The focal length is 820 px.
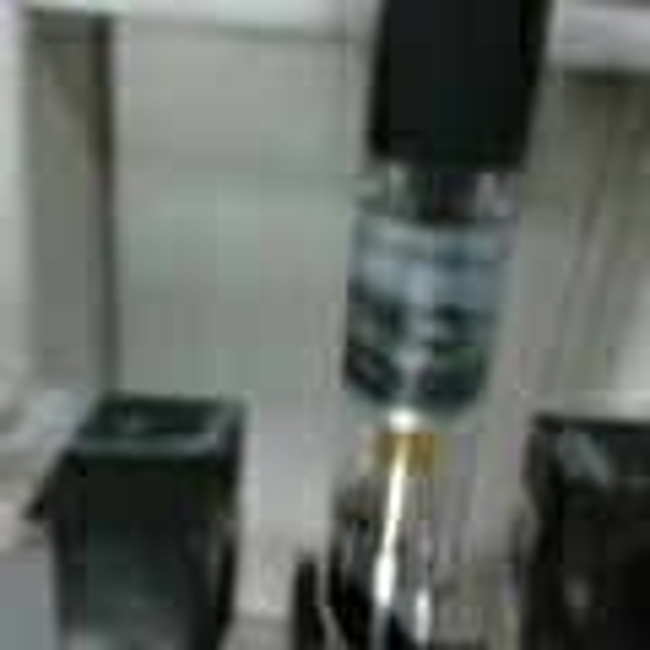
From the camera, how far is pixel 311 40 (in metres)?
0.08

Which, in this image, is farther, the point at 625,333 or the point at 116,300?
the point at 116,300

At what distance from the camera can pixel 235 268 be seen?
91 mm

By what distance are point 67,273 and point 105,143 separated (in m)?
0.01

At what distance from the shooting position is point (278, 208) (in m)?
0.09

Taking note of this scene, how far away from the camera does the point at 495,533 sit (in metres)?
0.10

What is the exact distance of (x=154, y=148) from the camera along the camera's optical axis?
0.09 metres

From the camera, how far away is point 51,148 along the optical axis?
7.6cm

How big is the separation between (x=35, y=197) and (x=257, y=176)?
23 mm

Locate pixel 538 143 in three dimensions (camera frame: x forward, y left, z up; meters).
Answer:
(0.083, -0.019, 0.021)

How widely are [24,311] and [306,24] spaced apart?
37 millimetres

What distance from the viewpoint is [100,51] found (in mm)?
83

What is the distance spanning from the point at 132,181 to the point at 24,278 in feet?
0.06

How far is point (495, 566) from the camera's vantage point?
105 mm

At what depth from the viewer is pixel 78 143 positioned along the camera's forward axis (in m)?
0.08

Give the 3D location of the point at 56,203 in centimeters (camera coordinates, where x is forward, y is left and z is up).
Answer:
(7.9, 2.8, 1.4)

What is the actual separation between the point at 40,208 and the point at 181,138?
0.02 meters

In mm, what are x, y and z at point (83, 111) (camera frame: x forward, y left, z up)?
(81, 26, 23)

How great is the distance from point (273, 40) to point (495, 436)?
0.05 meters
